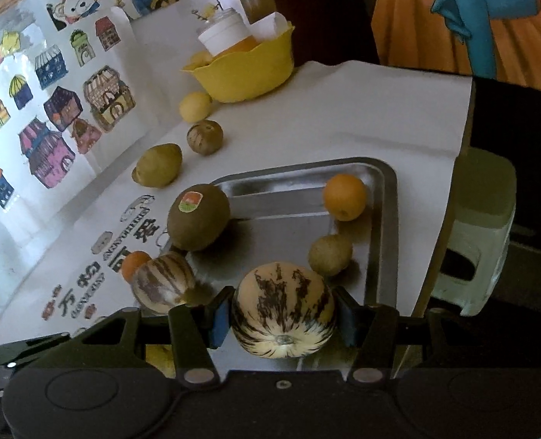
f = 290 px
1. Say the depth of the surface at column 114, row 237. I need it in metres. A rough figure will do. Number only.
0.33
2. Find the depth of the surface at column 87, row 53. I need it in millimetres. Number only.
342
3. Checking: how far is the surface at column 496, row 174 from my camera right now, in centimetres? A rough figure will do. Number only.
48
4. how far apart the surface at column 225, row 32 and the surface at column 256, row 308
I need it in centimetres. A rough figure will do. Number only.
45
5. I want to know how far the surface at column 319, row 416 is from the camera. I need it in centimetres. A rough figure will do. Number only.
4
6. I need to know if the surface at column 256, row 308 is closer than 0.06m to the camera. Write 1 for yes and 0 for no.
0
